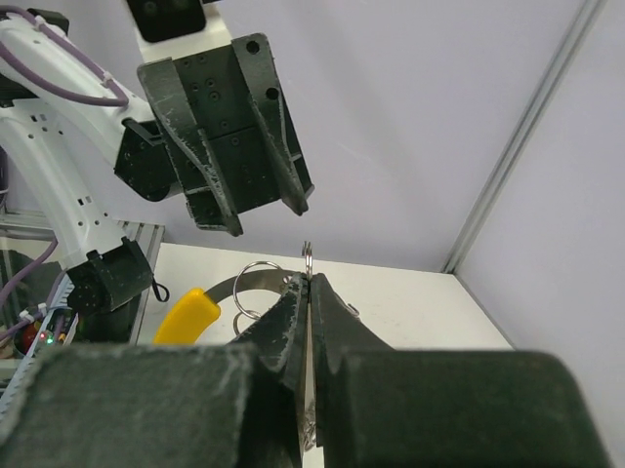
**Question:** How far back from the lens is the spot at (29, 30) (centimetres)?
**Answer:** Looks like 37 centimetres.

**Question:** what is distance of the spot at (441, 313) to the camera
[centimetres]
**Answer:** About 80 centimetres from the camera.

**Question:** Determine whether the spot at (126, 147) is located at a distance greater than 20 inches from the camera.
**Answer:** No.

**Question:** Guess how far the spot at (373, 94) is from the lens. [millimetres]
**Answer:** 737 millimetres or so.

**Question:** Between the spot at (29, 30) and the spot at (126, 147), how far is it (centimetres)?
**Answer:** Roughly 16 centimetres in a straight line.

